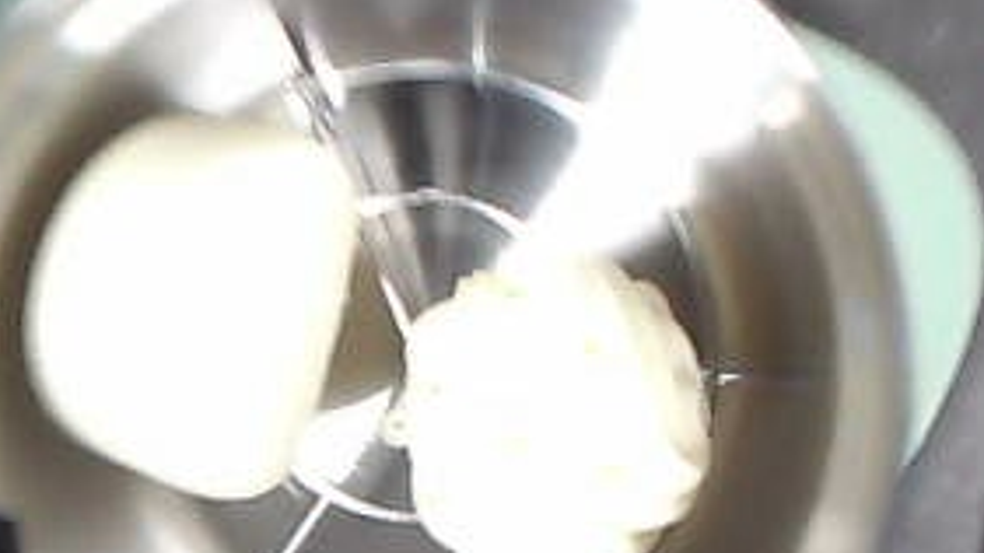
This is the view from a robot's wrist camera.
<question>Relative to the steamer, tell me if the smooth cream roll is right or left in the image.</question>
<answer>left</answer>
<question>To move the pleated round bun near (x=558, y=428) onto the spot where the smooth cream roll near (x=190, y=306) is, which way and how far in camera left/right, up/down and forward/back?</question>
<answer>left by 0.059 m / up by 0.019 m / forward by 0.005 m</answer>
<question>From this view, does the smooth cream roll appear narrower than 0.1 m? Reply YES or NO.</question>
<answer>YES</answer>
